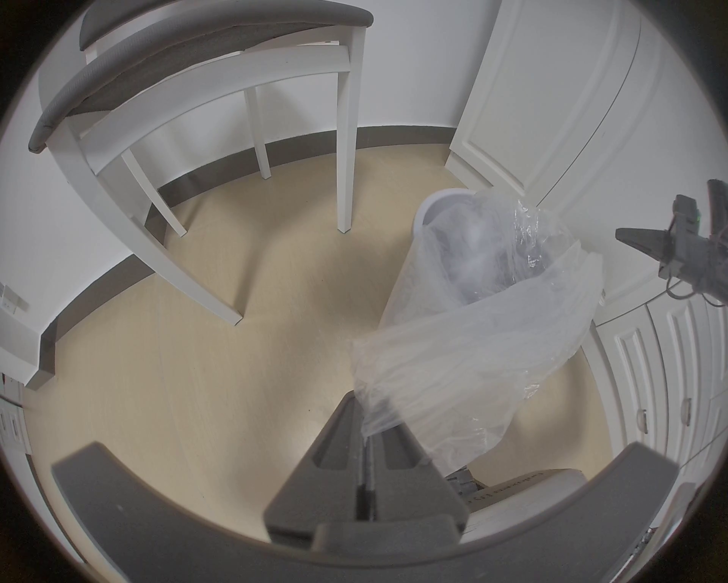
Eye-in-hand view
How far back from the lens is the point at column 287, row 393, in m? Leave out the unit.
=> 0.322
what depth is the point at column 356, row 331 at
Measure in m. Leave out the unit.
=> 0.386
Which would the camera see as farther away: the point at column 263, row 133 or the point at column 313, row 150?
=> point at column 313, row 150
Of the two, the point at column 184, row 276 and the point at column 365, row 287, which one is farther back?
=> point at column 365, row 287
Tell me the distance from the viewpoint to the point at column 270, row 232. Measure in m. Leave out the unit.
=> 0.471
